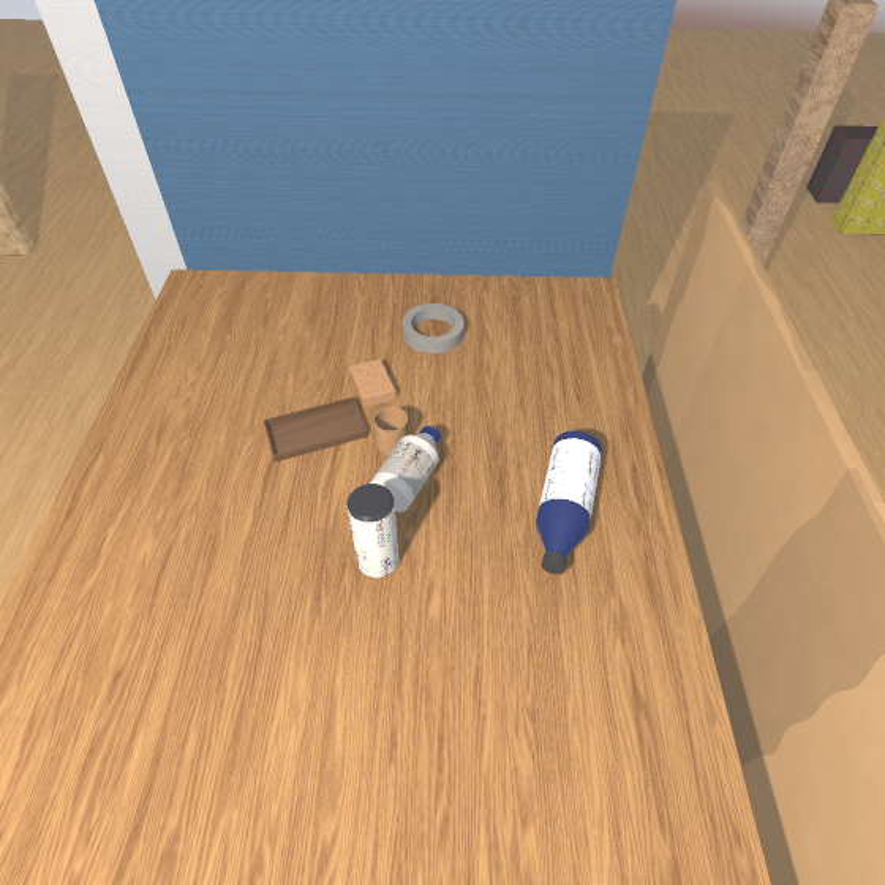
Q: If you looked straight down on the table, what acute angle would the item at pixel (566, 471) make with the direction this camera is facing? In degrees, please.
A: 16 degrees
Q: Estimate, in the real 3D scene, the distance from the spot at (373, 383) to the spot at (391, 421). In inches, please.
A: 3.5 in
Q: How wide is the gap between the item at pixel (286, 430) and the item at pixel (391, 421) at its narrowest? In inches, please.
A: 0.6 in
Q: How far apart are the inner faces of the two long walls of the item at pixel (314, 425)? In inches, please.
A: 2.8 in
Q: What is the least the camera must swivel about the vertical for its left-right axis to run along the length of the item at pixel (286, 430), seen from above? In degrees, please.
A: 21 degrees
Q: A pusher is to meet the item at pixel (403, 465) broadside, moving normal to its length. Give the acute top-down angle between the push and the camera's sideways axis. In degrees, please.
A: 26 degrees
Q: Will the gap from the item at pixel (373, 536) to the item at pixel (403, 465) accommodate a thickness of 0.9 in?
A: Yes
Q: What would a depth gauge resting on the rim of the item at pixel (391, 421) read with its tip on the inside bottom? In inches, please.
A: 2.0 in
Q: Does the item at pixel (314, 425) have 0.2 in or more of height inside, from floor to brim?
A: Yes
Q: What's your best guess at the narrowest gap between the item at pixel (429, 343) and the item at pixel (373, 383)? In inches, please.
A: 2.8 in
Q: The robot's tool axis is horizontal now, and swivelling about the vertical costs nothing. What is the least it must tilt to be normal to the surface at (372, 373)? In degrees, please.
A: 90 degrees
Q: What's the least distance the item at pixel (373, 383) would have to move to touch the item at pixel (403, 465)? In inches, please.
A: 4.0 in
